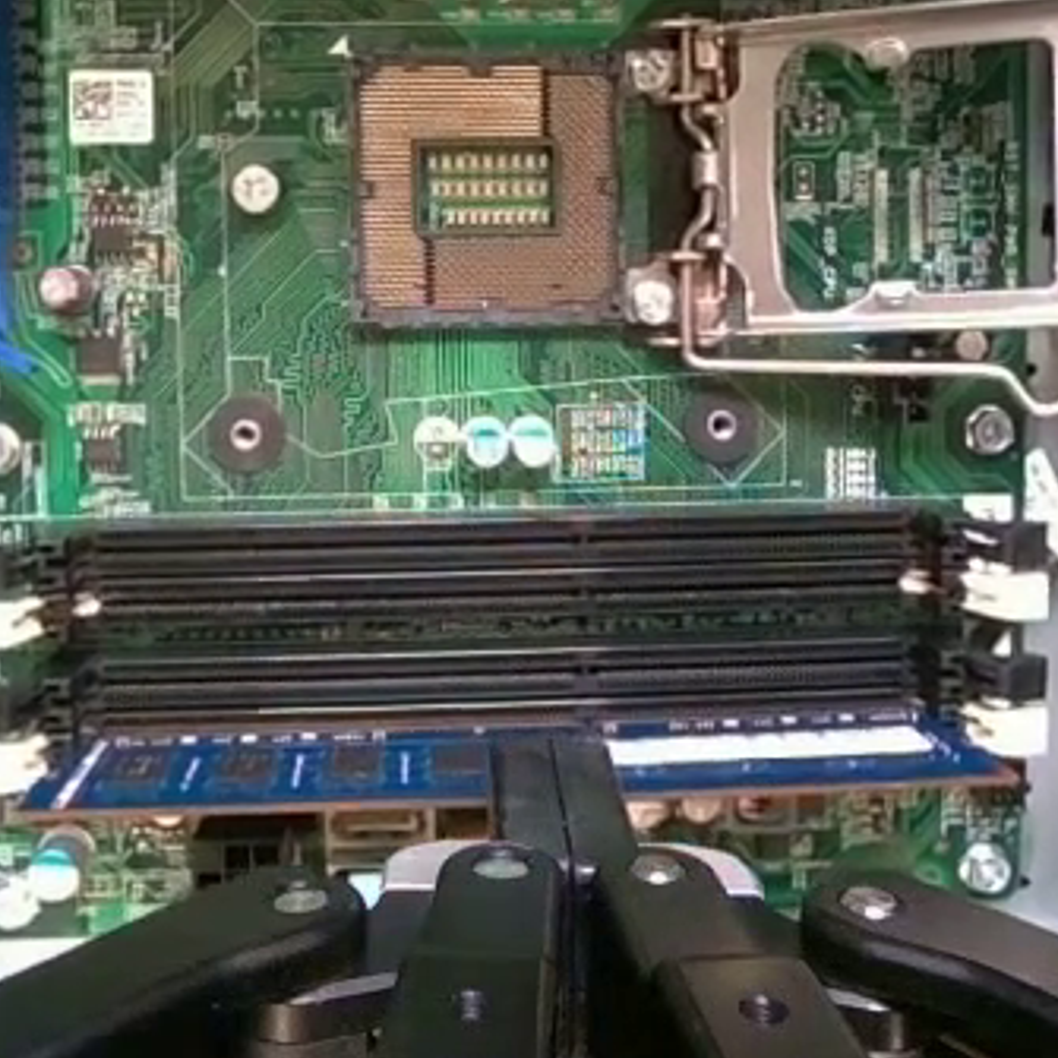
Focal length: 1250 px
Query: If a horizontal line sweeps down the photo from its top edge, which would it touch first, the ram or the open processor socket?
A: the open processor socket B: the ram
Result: A
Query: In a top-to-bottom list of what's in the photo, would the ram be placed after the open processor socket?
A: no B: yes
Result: B
